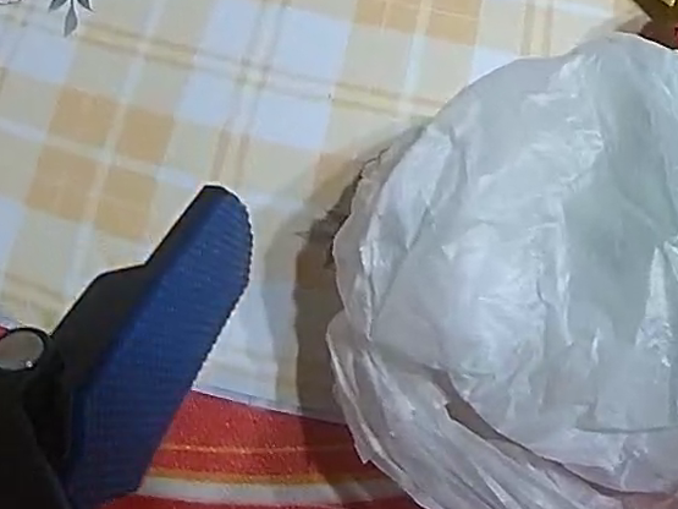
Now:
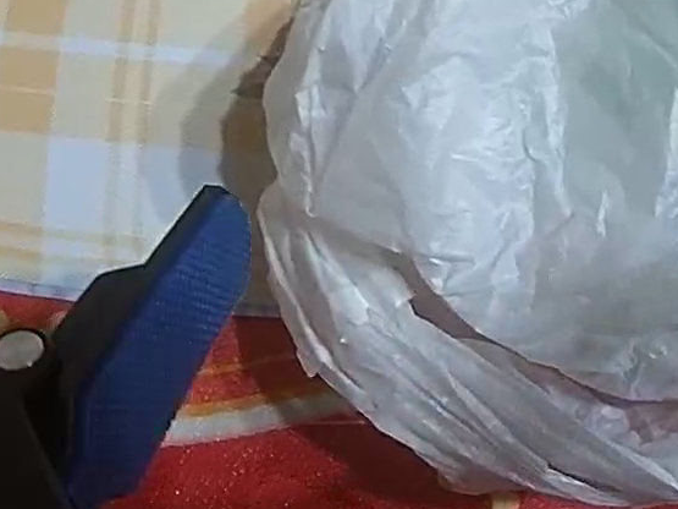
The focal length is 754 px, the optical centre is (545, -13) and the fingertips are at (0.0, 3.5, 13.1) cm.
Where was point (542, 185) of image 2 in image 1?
[551, 322]
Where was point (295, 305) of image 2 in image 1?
[354, 406]
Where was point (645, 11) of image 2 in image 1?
[635, 186]
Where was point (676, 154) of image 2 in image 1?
[654, 298]
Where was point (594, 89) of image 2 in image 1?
[593, 248]
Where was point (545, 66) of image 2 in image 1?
[555, 230]
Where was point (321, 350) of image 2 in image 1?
[375, 442]
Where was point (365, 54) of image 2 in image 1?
[415, 219]
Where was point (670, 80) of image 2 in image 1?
[651, 240]
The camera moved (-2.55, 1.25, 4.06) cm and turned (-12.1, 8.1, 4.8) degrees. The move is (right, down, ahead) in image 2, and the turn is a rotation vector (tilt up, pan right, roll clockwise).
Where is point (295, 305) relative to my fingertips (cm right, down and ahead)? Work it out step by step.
Match in image 1: (354, 406)
Lens distortion: too large to triangulate
Estimated depth: about 14.0 cm
Right of the camera: about -5.2 cm
Down from the camera: about 6.6 cm
From the fingertips = (right, down, depth) - fingertips = (-5.2, 6.6, 14.0) - (0.0, 3.5, 13.1) = (-5.2, 3.1, 0.9) cm
Between the fingers? no
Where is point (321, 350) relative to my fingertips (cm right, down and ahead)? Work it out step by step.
Match in image 1: (375, 442)
Lens distortion: too large to triangulate
Estimated depth: about 13.6 cm
Right of the camera: about -4.6 cm
Down from the camera: about 7.4 cm
From the fingertips = (right, down, depth) - fingertips = (-4.6, 7.4, 13.6) - (0.0, 3.5, 13.1) = (-4.6, 3.9, 0.5) cm
Between the fingers? no
